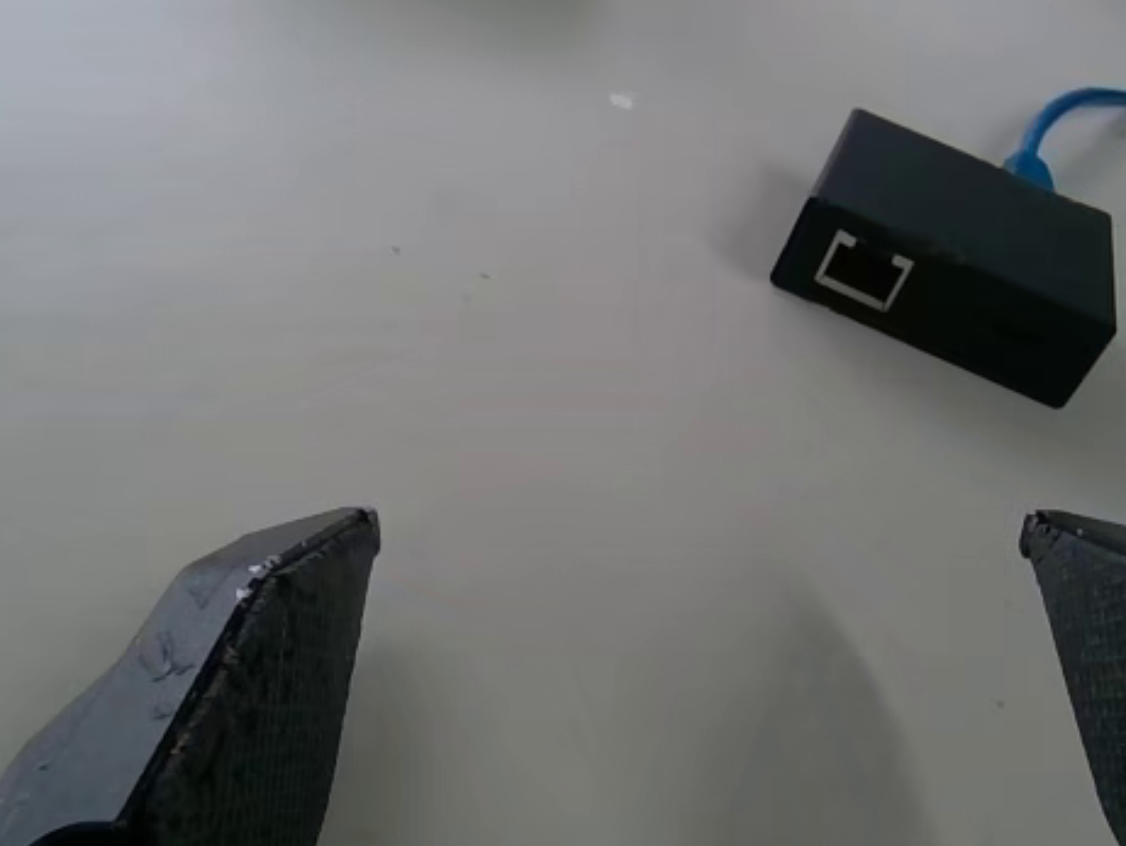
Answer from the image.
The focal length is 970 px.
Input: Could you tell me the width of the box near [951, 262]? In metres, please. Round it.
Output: 0.06 metres.
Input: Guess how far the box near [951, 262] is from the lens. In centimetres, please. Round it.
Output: 17 centimetres.
